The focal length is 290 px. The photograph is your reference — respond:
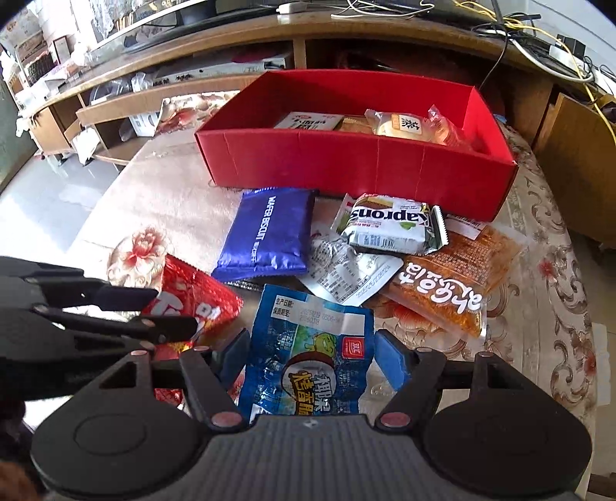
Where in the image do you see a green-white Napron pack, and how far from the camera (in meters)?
(389, 225), 0.206 meters

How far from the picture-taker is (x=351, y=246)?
217 millimetres

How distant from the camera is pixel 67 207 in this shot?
88.8 centimetres

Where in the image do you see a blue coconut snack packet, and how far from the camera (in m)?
(308, 354), 0.127 m

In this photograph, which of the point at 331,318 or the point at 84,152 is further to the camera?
the point at 84,152

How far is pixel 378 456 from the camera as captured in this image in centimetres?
4.5

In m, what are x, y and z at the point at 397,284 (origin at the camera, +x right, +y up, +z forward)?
(0.060, -0.011, 0.193)

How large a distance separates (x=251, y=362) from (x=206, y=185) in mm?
230

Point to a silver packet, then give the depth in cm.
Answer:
(346,269), 20.0 cm

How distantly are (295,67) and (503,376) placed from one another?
0.479 m

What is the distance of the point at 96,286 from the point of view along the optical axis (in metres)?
0.159

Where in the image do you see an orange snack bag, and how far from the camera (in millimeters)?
(451, 286), 178 millimeters

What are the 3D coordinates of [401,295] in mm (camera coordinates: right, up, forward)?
(61, -18, 187)

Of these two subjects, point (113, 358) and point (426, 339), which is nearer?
point (113, 358)

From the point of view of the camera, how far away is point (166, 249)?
247 millimetres

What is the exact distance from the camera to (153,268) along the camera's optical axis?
9.32 inches

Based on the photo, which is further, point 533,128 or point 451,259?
point 533,128

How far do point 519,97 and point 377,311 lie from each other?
1.758 ft

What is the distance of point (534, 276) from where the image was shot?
0.650 feet

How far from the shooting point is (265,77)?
12.65 inches

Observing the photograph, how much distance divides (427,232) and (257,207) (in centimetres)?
14.3
